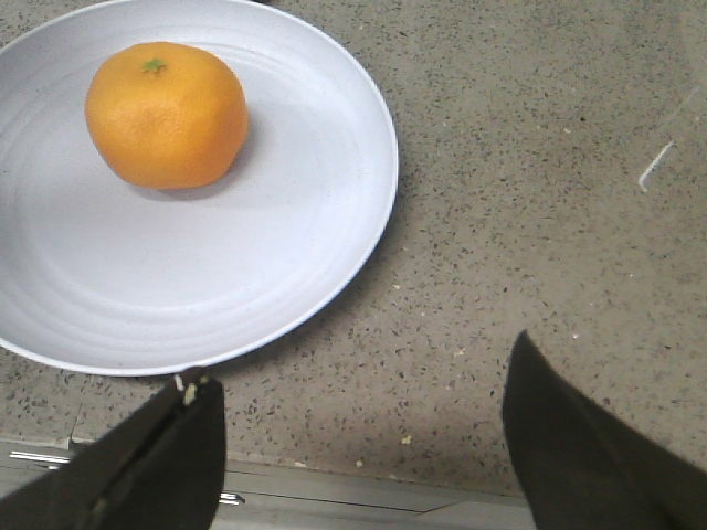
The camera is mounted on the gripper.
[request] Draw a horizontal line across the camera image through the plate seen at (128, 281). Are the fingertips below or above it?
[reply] below
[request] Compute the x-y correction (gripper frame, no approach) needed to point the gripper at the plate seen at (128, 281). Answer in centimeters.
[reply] 11.1 centimeters left; 3.5 centimeters down
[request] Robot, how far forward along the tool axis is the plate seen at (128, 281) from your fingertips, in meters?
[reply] 0.143 meters
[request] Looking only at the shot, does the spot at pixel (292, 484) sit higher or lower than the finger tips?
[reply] lower
